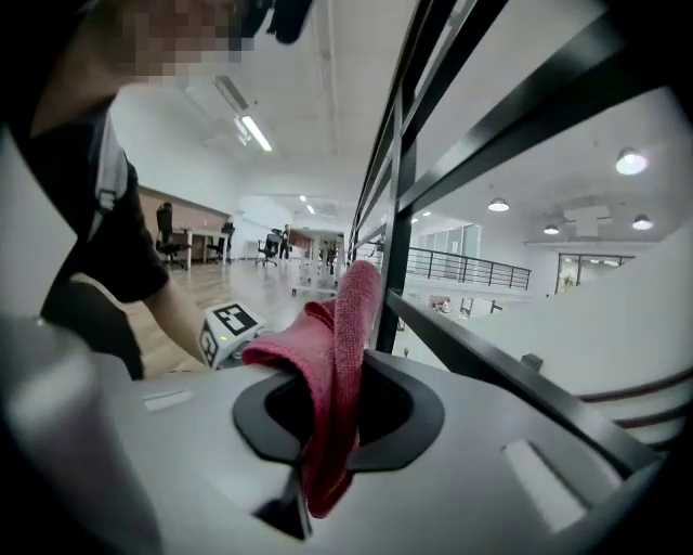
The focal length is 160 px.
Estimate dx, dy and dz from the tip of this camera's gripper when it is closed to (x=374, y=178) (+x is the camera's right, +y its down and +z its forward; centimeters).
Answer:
(16.7, -55.8, 69.5)

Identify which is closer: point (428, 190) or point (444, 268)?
point (428, 190)

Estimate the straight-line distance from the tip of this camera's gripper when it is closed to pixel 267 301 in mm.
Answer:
1632

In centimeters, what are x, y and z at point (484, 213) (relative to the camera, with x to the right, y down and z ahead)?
(422.0, -178.1, 385.9)

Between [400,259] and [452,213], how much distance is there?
514.2cm

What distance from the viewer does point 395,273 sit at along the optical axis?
31.9 cm

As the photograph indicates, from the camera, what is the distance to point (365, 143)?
3385 millimetres

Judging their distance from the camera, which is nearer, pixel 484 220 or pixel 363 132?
pixel 363 132

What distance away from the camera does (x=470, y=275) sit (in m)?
4.516

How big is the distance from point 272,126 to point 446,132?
153.38 inches

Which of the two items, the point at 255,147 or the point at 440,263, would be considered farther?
the point at 440,263

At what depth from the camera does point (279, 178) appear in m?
4.383

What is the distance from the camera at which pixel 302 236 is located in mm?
1926

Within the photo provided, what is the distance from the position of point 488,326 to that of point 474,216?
422.8cm

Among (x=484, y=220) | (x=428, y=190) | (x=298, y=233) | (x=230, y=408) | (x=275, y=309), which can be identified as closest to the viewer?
(x=230, y=408)

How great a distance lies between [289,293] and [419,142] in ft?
13.691

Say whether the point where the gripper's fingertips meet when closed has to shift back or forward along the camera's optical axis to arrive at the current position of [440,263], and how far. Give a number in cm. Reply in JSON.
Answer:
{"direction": "forward", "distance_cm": 470.7}

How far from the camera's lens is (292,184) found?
4434mm

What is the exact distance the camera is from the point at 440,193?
0.190m

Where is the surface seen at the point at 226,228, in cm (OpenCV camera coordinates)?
(-347.1, -130.1, 413.6)

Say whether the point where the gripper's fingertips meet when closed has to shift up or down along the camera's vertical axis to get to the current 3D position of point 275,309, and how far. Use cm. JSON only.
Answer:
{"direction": "down", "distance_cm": 28.0}

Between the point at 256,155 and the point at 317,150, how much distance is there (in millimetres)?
1835

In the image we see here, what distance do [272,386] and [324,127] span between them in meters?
4.407

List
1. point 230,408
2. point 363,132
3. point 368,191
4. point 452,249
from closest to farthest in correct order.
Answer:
point 230,408, point 368,191, point 363,132, point 452,249

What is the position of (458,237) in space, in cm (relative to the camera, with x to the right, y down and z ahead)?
(447.2, -134.1, 556.3)

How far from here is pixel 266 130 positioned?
2.965 m

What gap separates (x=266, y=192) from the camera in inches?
179.26
